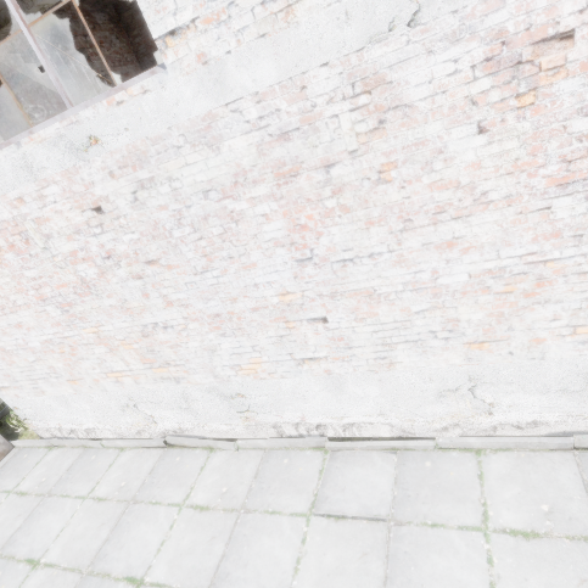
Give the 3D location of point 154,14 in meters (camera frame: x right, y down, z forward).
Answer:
(-1.11, -2.23, 3.36)

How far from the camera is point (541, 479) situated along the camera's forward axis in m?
4.02

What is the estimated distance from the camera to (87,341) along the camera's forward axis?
600 centimetres

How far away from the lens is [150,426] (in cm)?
683

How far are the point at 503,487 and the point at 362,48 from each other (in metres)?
4.50

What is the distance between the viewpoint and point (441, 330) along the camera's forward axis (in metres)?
4.10

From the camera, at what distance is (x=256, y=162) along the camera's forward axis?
3.74 meters

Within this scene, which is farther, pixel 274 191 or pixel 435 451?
pixel 435 451

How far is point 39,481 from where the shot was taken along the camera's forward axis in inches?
280

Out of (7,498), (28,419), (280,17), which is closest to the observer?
(280,17)

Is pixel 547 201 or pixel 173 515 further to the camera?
pixel 173 515

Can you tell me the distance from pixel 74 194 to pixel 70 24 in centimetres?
887

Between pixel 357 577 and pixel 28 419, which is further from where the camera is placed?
pixel 28 419

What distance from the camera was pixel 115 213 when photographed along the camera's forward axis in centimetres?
455

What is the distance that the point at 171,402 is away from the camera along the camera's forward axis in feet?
20.5

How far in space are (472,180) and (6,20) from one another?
623 centimetres

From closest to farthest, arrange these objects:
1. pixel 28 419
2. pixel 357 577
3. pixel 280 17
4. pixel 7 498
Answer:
pixel 280 17, pixel 357 577, pixel 7 498, pixel 28 419

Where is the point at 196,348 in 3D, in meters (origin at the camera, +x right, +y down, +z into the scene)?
(-1.33, 0.77, 5.38)

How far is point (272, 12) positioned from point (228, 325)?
3205mm

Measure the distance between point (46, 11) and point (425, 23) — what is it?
1103 cm

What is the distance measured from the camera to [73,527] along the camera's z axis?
5.81 m

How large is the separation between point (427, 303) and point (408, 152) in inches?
59.3

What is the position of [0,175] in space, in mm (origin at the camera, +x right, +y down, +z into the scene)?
(-3359, -1335, 4744)
